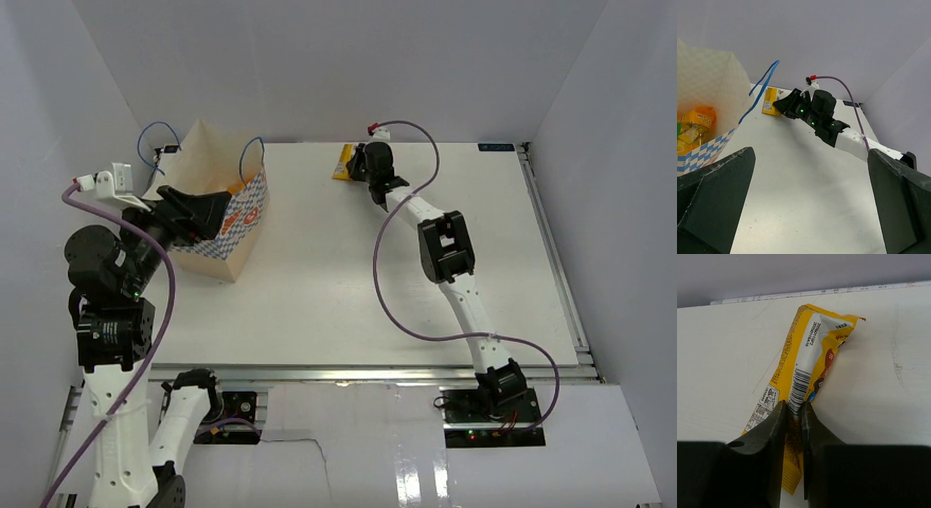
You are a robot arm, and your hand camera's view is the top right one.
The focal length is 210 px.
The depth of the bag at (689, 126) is 45 centimetres.
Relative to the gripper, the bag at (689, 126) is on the left.
